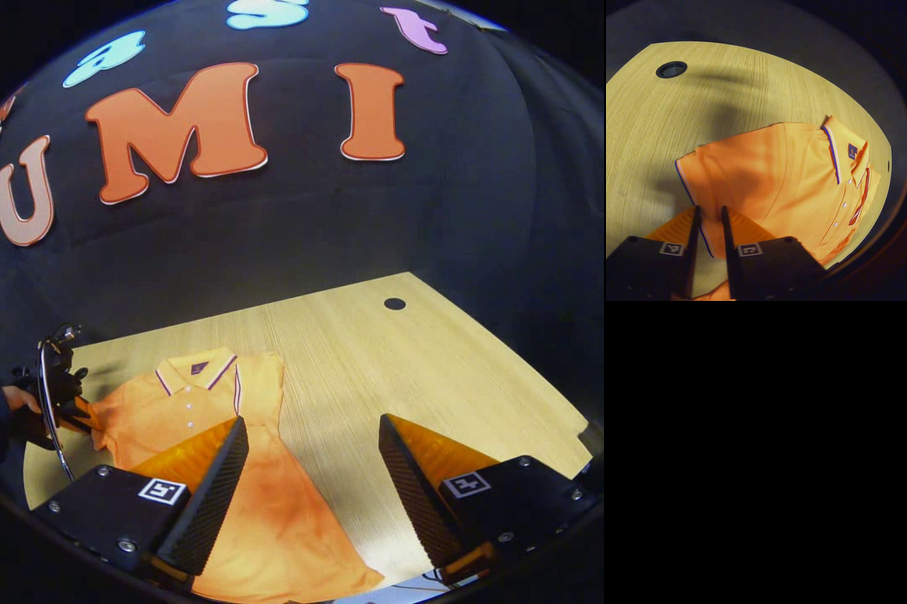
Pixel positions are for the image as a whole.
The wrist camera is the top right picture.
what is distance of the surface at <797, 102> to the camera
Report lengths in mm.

213 millimetres

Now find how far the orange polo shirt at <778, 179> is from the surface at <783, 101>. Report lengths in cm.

13.5 centimetres

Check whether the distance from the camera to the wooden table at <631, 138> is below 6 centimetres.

no

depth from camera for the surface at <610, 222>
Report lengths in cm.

7.2 centimetres

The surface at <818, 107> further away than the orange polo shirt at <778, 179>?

yes

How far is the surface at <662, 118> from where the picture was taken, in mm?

133 millimetres

